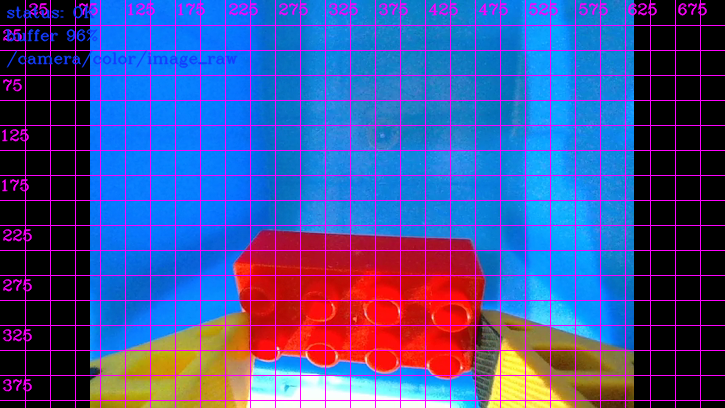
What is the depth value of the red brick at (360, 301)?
0.084 m.

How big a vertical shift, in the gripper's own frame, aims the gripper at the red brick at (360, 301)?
0.014 m up.

